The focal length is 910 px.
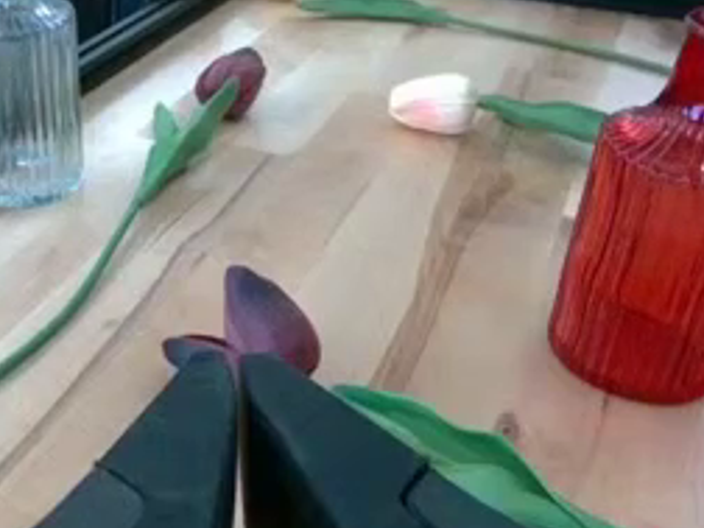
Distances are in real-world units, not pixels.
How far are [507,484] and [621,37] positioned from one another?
0.46 metres

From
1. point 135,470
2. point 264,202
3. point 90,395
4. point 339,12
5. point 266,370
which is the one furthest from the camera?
point 339,12

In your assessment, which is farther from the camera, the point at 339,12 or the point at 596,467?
the point at 339,12

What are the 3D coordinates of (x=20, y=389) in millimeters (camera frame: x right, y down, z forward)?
(-117, 45, 307)

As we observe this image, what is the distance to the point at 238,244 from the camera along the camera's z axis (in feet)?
1.32

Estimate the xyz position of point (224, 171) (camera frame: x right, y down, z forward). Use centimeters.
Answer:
(-6.5, -4.7, 45.6)

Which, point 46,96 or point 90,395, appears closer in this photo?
point 90,395

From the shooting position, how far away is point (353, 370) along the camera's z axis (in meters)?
0.34

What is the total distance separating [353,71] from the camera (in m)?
0.58

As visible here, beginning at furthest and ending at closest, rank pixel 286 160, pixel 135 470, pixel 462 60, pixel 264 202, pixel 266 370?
pixel 462 60 → pixel 286 160 → pixel 264 202 → pixel 266 370 → pixel 135 470

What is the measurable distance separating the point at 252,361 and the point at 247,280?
21.1 centimetres

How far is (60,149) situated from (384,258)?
152mm

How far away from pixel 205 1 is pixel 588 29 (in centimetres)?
26.9

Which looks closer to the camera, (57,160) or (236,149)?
(57,160)

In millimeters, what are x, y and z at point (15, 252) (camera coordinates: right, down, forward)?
(-146, -5, 376)

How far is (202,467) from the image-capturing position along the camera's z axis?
0.243ft

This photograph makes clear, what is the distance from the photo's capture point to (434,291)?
0.39 m

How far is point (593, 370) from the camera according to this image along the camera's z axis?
0.35 meters

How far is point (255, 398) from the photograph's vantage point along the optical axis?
0.09m

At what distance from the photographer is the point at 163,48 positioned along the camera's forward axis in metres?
0.59

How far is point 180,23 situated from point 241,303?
371 millimetres

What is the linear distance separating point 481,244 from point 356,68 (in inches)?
8.14

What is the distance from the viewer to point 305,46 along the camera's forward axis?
0.61 metres
